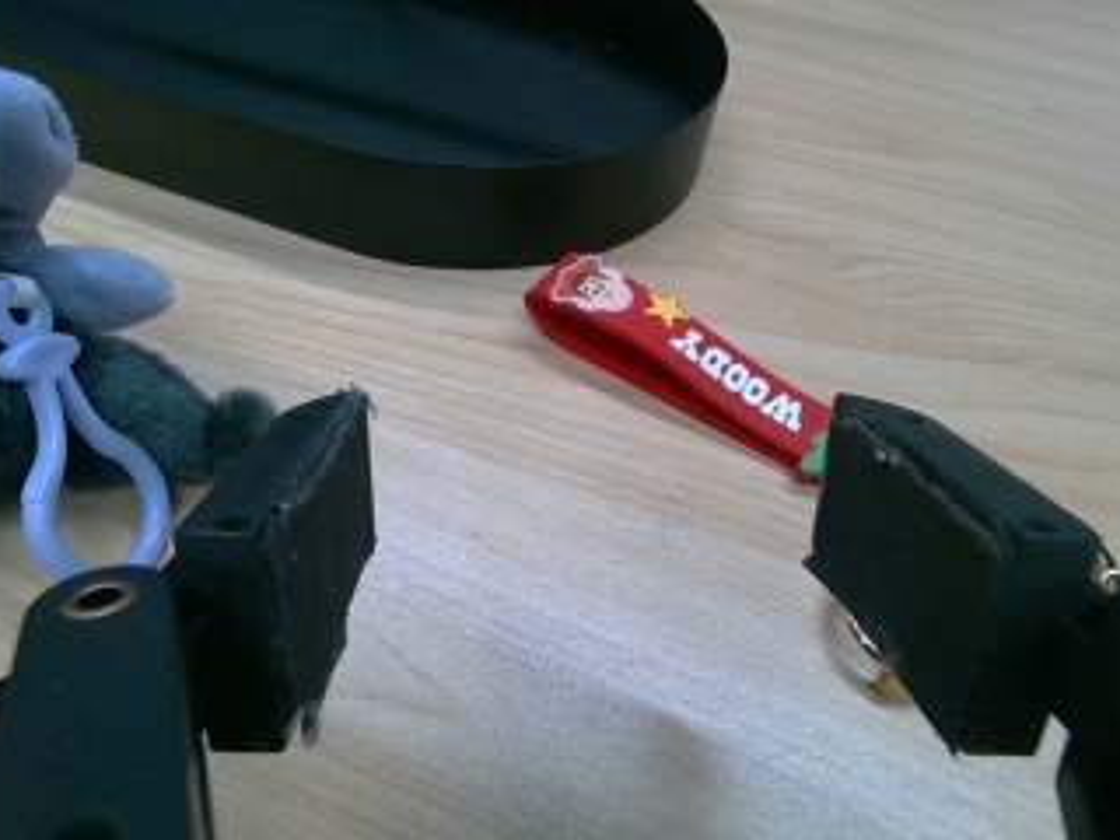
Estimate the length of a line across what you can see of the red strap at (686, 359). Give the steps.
True size: about 1.8 cm
Opposite edges: (665, 399), (705, 325)
Apparent size = sqrt((705 - 665)^2 + (399 - 325)^2) = 84 px
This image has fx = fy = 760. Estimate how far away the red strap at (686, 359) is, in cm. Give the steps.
Depth = focal length * true size / apparent size = 760 * 1.8 / 84 = 16.3 cm
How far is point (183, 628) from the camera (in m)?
0.067
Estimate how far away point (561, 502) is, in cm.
15.0
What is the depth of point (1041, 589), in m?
0.066
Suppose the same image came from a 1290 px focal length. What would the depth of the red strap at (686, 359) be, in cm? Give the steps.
Depth = focal length * true size / apparent size = 1290 * 1.8 / 84 = 27.6 cm
